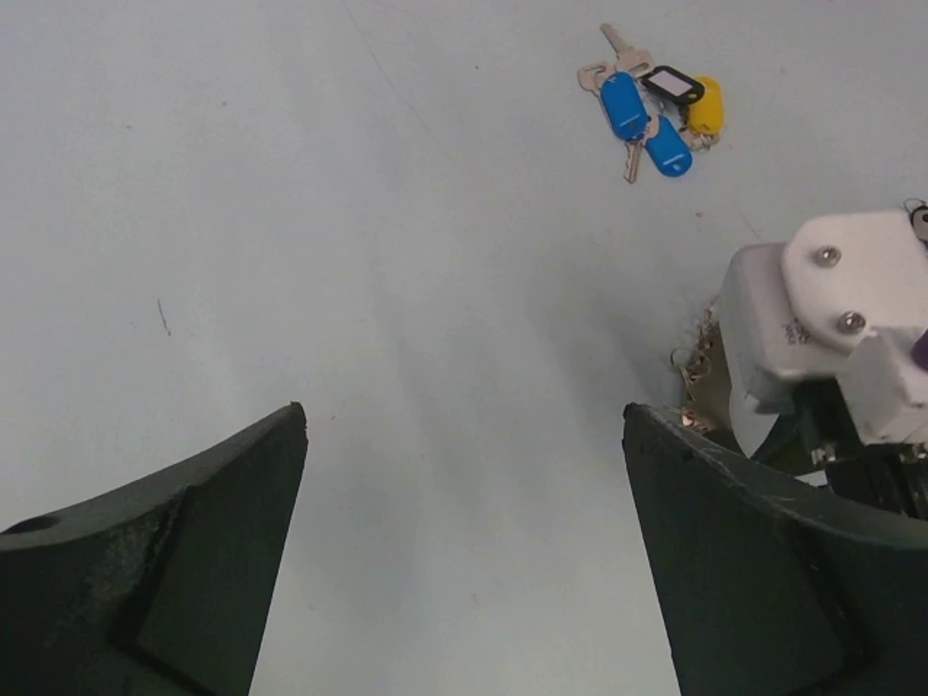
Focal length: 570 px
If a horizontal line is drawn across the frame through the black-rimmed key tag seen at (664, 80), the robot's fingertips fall below it.
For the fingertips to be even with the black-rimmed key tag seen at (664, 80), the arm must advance 298 millimetres.
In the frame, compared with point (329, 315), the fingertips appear lower.
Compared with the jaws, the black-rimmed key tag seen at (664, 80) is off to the right.
